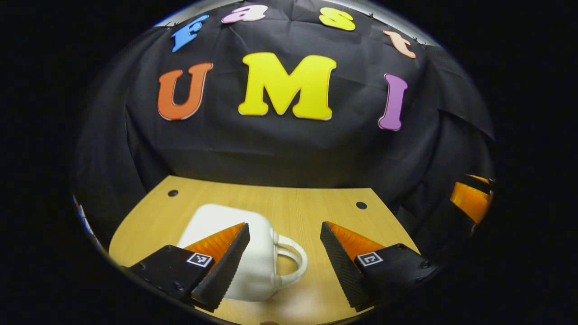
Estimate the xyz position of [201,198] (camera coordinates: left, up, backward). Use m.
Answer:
(0.347, -0.155, -0.483)

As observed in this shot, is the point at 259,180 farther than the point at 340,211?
Yes

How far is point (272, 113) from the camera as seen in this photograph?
1.571ft

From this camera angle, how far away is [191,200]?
0.458 m

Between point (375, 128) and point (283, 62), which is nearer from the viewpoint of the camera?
point (283, 62)

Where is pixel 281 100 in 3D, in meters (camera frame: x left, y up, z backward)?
(0.026, 0.251, -0.455)

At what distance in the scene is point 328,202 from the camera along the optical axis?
561 millimetres

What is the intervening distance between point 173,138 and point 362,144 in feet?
2.722

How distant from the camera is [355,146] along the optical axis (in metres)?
0.543

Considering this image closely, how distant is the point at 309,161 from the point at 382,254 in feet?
1.691

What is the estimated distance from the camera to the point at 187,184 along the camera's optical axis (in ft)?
1.766

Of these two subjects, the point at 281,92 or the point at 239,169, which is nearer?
the point at 281,92

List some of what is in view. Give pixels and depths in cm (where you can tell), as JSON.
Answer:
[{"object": "small white suitcase", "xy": [258, 271]}, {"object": "wooden table", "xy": [316, 208], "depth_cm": 52.6}]

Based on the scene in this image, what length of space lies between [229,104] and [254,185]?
402mm

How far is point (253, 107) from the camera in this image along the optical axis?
46.3cm

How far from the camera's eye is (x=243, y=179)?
0.598 metres

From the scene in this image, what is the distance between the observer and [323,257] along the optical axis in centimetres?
32.1

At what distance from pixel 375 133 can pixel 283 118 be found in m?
0.388
